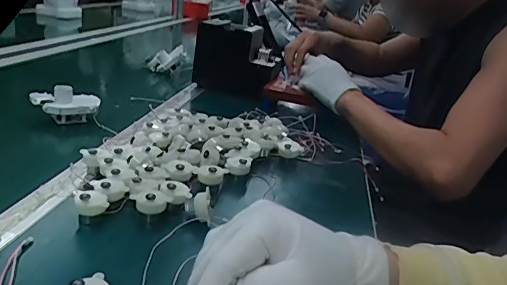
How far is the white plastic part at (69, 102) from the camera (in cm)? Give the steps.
Endpoints: (36, 91), (94, 114)
Actual span ≈ 10.2 cm
Span in pixels = sqrt((94 - 36)^2 + (114 - 91)^2) = 62 px
Focal length ≈ 460 px
Distance from the camera = focal length * actual span / span in pixels = 460 * 10.2 / 62 = 75.7 cm
